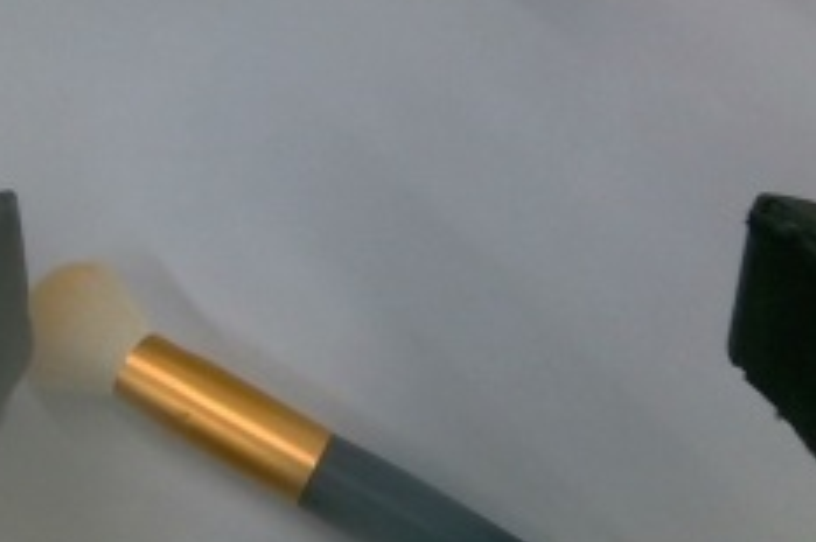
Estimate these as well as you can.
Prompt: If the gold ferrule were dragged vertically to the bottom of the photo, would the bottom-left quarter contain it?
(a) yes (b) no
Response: a

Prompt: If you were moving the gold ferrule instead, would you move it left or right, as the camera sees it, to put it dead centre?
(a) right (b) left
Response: a

